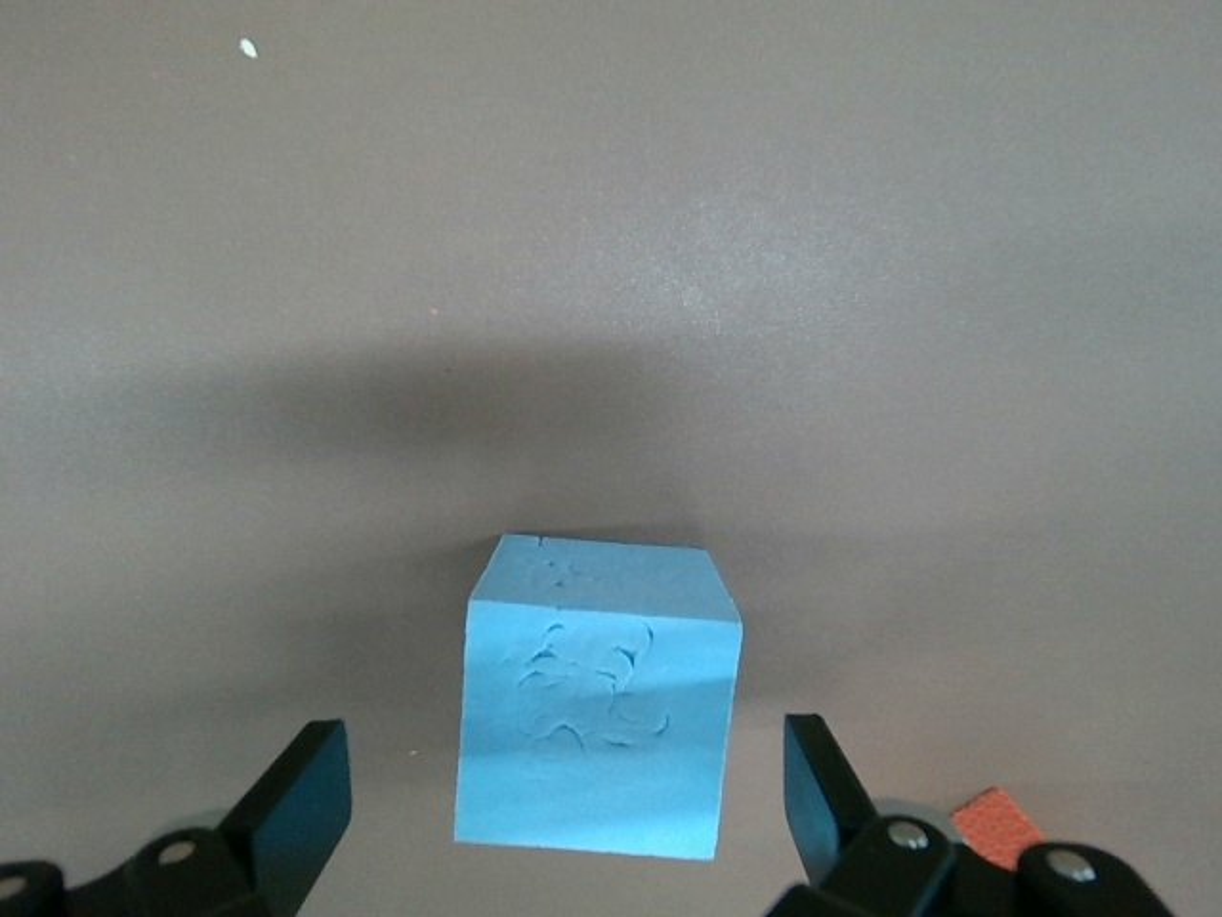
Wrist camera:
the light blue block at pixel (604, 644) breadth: 0.06 metres.
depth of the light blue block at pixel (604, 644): 0.16 metres.
